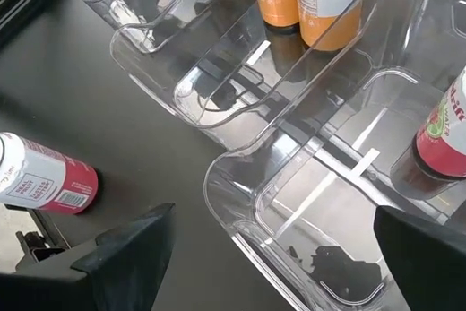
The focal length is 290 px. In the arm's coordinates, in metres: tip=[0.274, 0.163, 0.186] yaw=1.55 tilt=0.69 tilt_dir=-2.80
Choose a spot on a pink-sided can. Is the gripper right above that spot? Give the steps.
Pink-sided can: pixel (18, 174)
Going straight down, the gripper lands at: (315, 233)
Gap right in the image ≈ -0.252 m
Gap up in the image ≈ 0.050 m
Image right, in the arm's axes = (cos(yaw), sin(yaw)) = (cos(1.55), sin(1.55)) = (0.021, 1.000)
Image up, in the arm's axes = (-sin(yaw), cos(yaw)) = (-1.000, 0.021)
Move = gap right * image right + gap up * image up = -0.252 * (0.021, 1.000) + 0.050 * (-1.000, 0.021) = (-0.055, -0.251) m
Goal = tip + move = (0.274, 0.163) + (-0.055, -0.251) = (0.219, -0.088) m
Distance to move = sqrt((-0.055)^2 + (-0.251)^2) = 0.257 m
Lined up (within 0.02 m)? 0.257 >= 0.02, so no
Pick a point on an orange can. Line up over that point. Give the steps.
Orange can: pixel (313, 18)
Going straight down, the gripper lands at: (315, 233)
Gap right in the image ≈ 0.014 m
Gap up in the image ≈ 0.209 m
Image right, in the arm's axes = (cos(yaw), sin(yaw)) = (cos(1.55), sin(1.55)) = (0.021, 1.000)
Image up, in the arm's axes = (-sin(yaw), cos(yaw)) = (-1.000, 0.021)
Move = gap right * image right + gap up * image up = 0.014 * (0.021, 1.000) + 0.209 * (-1.000, 0.021) = (-0.209, 0.018) m
Goal = tip + move = (0.274, 0.163) + (-0.209, 0.018) = (0.065, 0.181) m
Distance to move = sqrt((-0.209)^2 + 0.018^2) = 0.210 m
Lined up already (within 0.02 m)? 0.210 >= 0.02, so no
